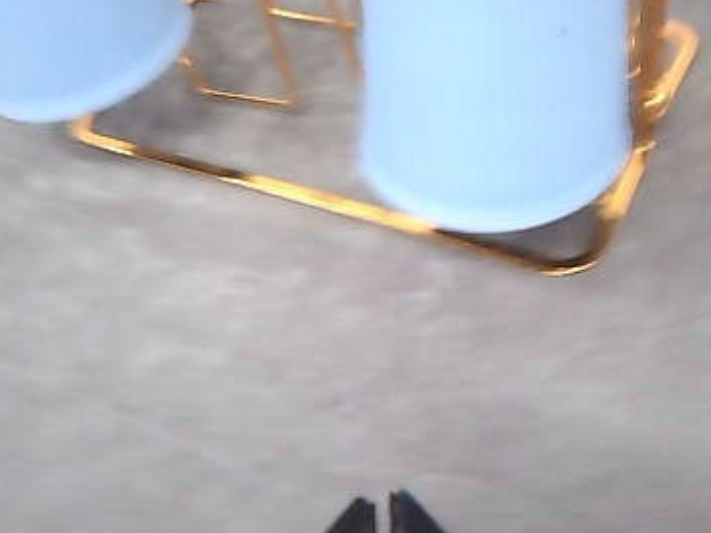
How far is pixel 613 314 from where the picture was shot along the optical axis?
0.926ft

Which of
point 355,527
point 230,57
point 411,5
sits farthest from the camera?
point 230,57

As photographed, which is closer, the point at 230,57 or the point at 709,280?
the point at 709,280

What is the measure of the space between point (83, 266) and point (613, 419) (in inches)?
7.78

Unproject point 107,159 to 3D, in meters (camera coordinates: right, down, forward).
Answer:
(-0.101, -0.043, 0.377)

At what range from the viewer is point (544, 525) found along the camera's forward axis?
0.243 m

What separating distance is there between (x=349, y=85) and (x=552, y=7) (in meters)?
0.161

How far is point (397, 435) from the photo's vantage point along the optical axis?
0.270m

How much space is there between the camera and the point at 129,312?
322mm

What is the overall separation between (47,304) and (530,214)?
0.587 ft

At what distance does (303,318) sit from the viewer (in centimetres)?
30.5

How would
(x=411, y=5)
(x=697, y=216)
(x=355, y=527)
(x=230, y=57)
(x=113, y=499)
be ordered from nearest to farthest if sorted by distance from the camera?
1. (x=355, y=527)
2. (x=411, y=5)
3. (x=113, y=499)
4. (x=697, y=216)
5. (x=230, y=57)

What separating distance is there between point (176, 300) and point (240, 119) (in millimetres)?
92

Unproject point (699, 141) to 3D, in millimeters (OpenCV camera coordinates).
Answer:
(121, -44, 321)

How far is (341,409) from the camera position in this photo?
0.918ft

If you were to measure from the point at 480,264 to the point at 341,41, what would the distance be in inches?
5.51

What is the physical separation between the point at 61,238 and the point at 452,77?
7.25 inches

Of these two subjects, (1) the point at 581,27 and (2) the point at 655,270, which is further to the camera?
(2) the point at 655,270

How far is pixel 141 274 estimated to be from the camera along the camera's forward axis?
33.2 cm

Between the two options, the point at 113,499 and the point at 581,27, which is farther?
the point at 113,499

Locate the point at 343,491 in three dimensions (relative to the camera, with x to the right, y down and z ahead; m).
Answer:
(-0.004, 0.066, 0.262)

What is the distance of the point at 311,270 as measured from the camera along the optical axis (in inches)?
12.52

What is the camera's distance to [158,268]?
1.092 ft
